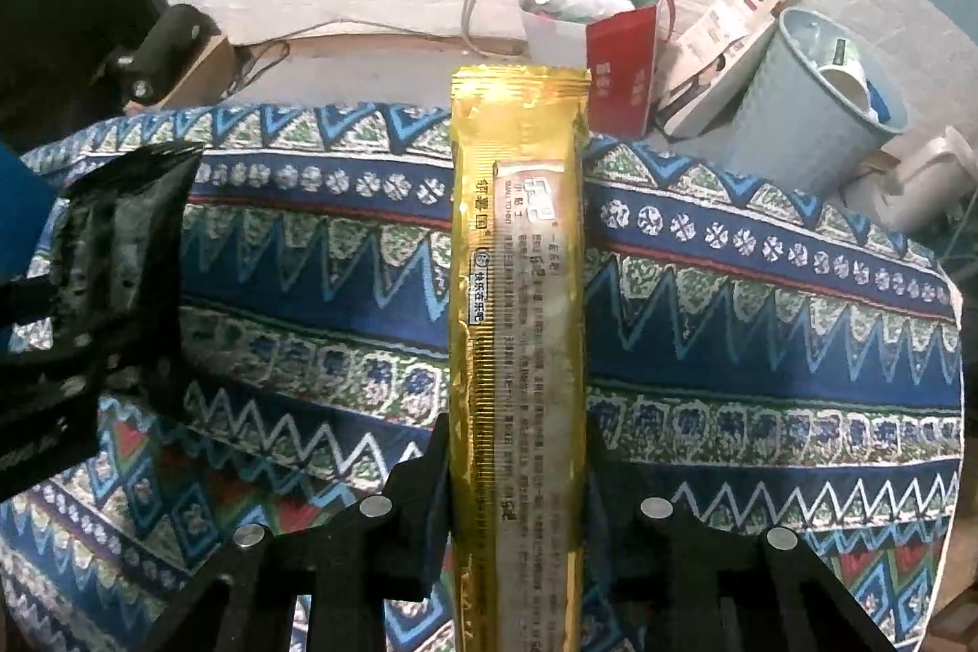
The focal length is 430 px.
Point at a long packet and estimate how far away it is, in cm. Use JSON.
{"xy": [518, 359], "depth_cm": 8.9}
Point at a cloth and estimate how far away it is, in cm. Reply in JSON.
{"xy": [741, 359], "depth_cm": 15.8}
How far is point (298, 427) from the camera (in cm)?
15.6
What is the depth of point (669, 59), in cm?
53.8
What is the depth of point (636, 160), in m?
0.162
